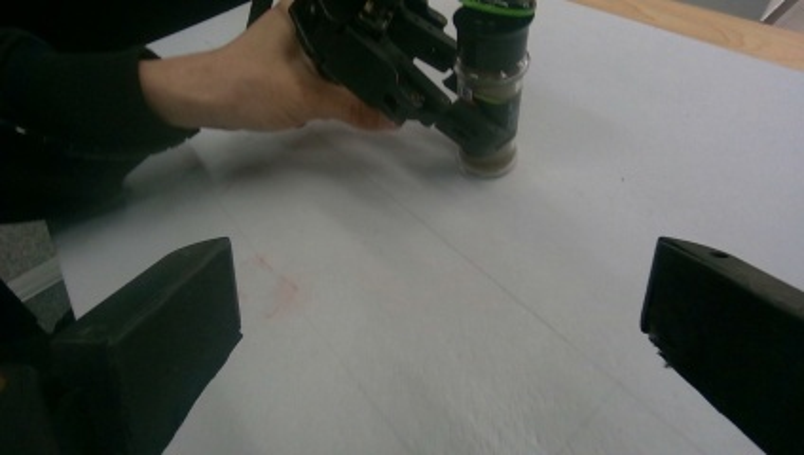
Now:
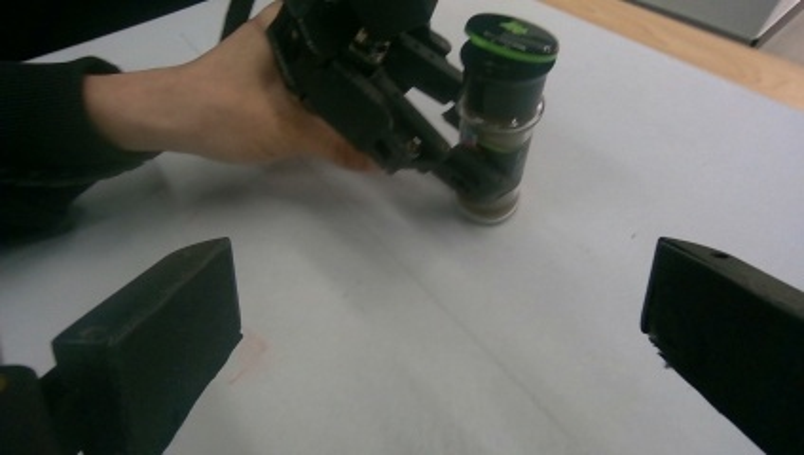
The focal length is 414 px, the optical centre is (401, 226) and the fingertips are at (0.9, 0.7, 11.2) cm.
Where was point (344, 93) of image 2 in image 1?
[356, 55]
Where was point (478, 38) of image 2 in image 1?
[467, 1]
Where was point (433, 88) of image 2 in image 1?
[433, 57]
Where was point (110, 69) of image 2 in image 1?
[155, 55]
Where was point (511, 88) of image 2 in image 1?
[497, 41]
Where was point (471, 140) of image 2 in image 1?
[468, 95]
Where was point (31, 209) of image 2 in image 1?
[94, 183]
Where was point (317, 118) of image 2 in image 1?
[335, 85]
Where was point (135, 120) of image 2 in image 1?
[181, 95]
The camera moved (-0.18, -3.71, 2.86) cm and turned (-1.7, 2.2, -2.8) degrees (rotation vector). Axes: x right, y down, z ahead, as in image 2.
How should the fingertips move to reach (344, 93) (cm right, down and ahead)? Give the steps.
Same point in image 1: (356, 55)
Lens distortion: small
With the camera's turn undone = (356, 55) rotated by (1.7, -2.2, 2.8) degrees = (348, 37)
Parallax in y = 37 - 93 = -56 px
Pixels from centre = 37 - 226 = -189 px
Depth = (focal length · move down - pixels from centre · move ahead) / parallax = (414 · (-3.71) - (-189) · 2.86) / (-56) = (-1535.94 - (-540.54)) / (-56) = -995.4 / (-56) = 17.8 cm
Right of the camera = (x - centre x) · depth / focal length = (344 - 401) · 17.8 / 414 = -2.5 cm
Down from the camera = (y - centre y) · depth / focal length = (93 - 226) · 17.8 / 414 = -5.7 cm
Offset = (right, down, depth) - fingertips = (-2.5, -5.7, 17.8) - (0.9, 0.7, 11.2) = (-3.4, -6.4, 6.6) cm
Between the fingers? no
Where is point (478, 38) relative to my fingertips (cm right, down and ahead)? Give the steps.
Same point in image 1: (467, 1)
Lens distortion: small
With the camera's turn undone = (467, 1) rotated by (1.7, -2.2, 2.8) degrees = (463, -11)
Parallax in y = -11 - 38 = -49 px
Pixels from centre = -11 - 226 = -237 px
Depth = (focal length · move down - pixels from centre · move ahead) / parallax = (414 · (-3.71) - (-237) · 2.86) / (-49) = (-1535.94 - (-677.82)) / (-49) = -858.12 / (-49) = 17.5 cm
Right of the camera = (x - centre x) · depth / focal length = (478 - 401) · 17.5 / 414 = 3.3 cm
Down from the camera = (y - centre y) · depth / focal length = (38 - 226) · 17.5 / 414 = -7.9 cm
Offset = (right, down, depth) - fingertips = (3.3, -7.9, 17.5) - (0.9, 0.7, 11.2) = (2.4, -8.6, 6.3) cm
Between the fingers? no
